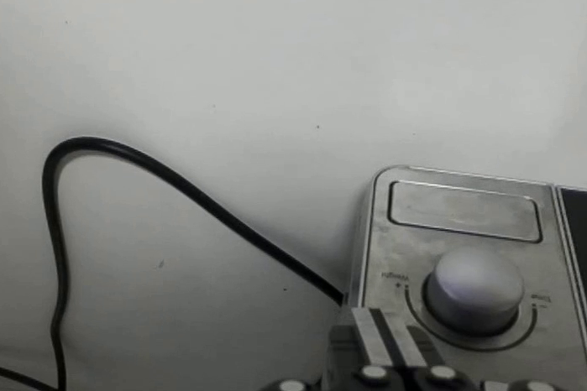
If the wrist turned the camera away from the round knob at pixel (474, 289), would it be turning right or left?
left
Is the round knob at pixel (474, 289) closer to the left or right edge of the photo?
right
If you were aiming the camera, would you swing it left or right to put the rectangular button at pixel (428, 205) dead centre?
right
